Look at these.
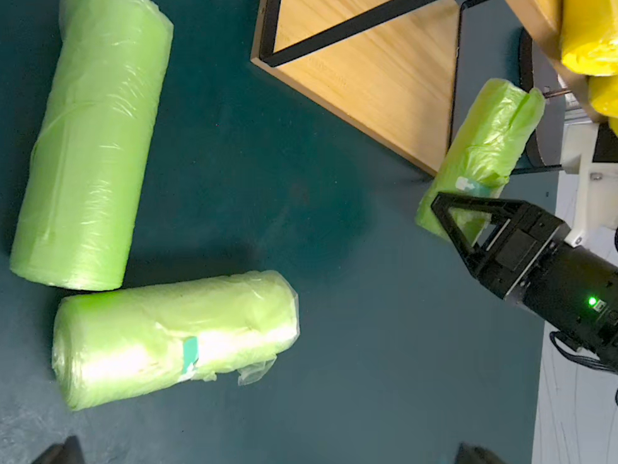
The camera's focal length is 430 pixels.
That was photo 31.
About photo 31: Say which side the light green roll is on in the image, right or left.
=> left
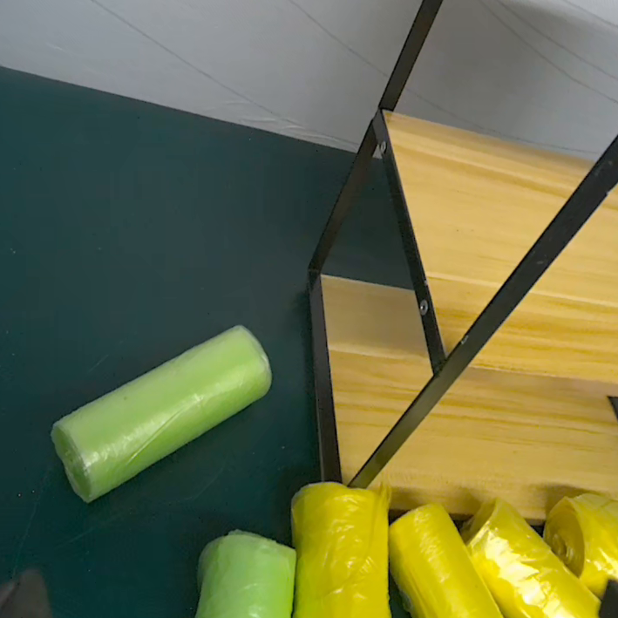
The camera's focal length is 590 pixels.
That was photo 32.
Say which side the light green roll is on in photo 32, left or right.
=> left
